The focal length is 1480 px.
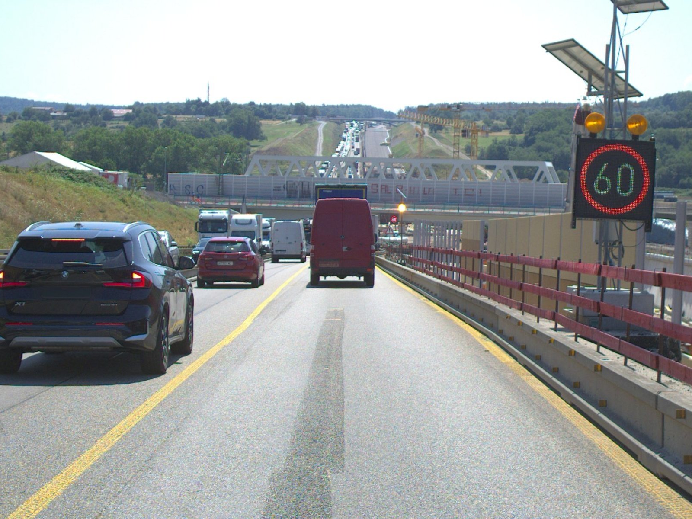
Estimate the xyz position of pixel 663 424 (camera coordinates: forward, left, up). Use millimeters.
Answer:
(9958, -2133, -1106)

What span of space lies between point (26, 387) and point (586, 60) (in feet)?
49.9

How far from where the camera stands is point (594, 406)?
12504 millimetres

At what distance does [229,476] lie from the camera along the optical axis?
934 cm

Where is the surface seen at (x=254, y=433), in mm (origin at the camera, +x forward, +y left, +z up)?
(11252, 689, -1308)

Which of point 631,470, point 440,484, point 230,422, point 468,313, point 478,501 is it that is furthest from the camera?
point 468,313

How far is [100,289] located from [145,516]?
684 cm

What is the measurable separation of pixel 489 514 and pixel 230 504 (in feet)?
4.73

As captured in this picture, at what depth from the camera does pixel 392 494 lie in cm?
868

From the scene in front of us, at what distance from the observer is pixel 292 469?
9501mm

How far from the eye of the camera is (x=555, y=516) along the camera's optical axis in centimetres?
815

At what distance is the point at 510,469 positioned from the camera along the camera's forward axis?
9.69 meters

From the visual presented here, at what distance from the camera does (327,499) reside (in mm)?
8484

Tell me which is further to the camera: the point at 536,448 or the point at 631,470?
the point at 536,448

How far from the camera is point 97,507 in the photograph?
813cm

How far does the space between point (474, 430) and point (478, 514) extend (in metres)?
3.38

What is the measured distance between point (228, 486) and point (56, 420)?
134 inches

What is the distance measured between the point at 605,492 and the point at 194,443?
3213 mm

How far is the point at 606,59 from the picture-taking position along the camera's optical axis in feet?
86.1

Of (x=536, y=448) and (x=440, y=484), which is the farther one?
(x=536, y=448)

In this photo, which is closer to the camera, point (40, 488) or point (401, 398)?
point (40, 488)

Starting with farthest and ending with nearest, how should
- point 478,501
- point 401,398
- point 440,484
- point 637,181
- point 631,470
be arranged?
point 637,181 > point 401,398 > point 631,470 > point 440,484 > point 478,501

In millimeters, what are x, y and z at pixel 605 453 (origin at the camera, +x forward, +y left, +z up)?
(10424, -1825, -1357)
